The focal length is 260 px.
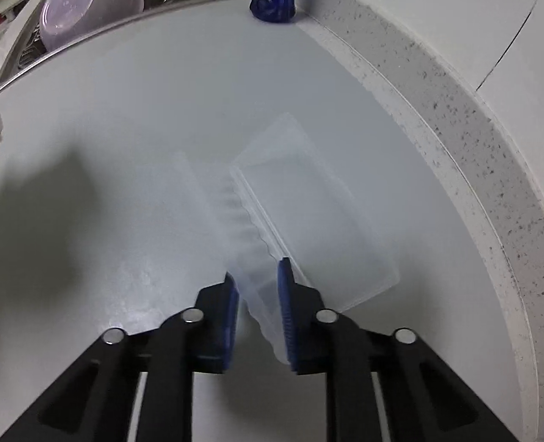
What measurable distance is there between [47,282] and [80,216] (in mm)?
52

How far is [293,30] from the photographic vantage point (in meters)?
0.236

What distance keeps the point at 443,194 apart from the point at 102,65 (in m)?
0.342

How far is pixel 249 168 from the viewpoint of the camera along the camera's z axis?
0.541 ft

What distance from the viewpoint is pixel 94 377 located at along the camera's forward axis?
51mm

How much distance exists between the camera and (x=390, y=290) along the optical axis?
0.488 ft

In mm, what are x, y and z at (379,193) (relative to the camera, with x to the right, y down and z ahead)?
(76, -19, 172)

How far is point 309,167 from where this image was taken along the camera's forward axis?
0.562 ft

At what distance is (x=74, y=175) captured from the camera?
14.6 centimetres

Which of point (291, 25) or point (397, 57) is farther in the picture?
point (291, 25)

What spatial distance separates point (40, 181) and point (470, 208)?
0.354 m

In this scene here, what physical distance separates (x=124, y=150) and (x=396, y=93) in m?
0.247

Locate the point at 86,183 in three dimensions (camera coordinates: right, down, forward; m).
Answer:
(-0.128, -0.024, 0.145)

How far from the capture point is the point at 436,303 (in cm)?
14.9

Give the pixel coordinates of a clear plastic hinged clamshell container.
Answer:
(299, 216)

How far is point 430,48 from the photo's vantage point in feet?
0.529

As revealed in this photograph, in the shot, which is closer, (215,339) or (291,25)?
(215,339)

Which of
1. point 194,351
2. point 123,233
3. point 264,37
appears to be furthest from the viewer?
point 264,37
